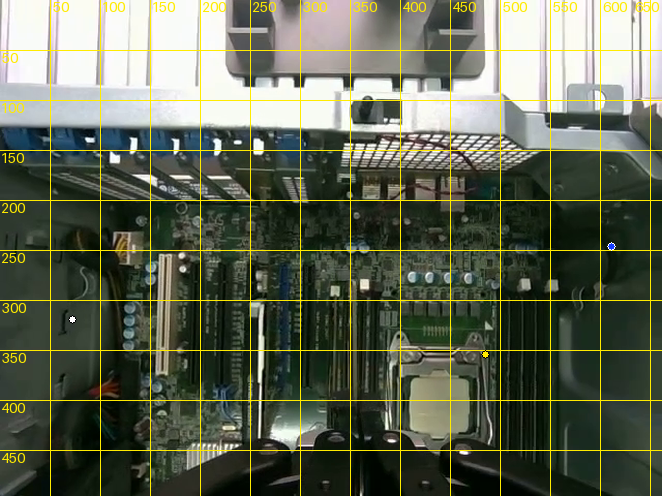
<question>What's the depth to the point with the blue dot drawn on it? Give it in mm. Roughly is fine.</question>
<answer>250</answer>
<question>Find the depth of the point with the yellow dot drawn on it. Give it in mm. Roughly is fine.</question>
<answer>301</answer>
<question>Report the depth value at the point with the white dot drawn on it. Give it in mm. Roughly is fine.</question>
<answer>251</answer>
